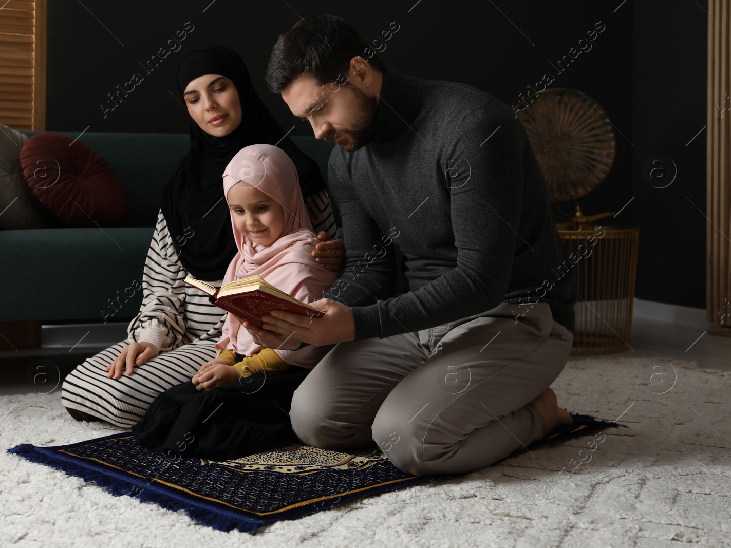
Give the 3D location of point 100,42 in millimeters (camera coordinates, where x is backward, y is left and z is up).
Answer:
(-3195, 1182, 1035)

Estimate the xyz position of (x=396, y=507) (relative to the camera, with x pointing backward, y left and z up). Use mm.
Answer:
(-1259, -54, -408)

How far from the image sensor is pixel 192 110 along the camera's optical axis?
6.72ft

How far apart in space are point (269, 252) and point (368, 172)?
1.12 ft

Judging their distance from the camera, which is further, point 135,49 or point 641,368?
point 135,49

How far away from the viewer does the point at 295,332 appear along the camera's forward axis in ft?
4.33

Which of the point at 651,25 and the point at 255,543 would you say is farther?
the point at 651,25

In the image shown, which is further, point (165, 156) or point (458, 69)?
point (458, 69)

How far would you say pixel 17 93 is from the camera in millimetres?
3068

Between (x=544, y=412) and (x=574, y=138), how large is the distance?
1.86 metres

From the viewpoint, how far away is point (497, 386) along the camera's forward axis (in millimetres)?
1461

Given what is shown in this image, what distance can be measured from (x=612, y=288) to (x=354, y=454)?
1.92 m

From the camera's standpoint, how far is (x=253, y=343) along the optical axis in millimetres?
1737

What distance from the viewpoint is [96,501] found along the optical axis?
1282 mm

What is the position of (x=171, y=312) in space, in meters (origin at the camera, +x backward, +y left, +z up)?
(-1.97, 0.53, -0.11)

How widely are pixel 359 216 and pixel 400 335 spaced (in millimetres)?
300

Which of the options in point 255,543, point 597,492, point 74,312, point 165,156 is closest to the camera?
point 255,543

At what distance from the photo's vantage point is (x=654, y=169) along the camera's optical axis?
391 cm

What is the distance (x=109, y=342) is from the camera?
321cm

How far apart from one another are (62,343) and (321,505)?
7.46 ft

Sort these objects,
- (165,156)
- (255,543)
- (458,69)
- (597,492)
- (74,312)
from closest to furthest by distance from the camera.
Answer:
1. (255,543)
2. (597,492)
3. (74,312)
4. (165,156)
5. (458,69)

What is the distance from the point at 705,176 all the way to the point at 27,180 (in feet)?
9.93

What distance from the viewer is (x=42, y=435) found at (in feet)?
5.50
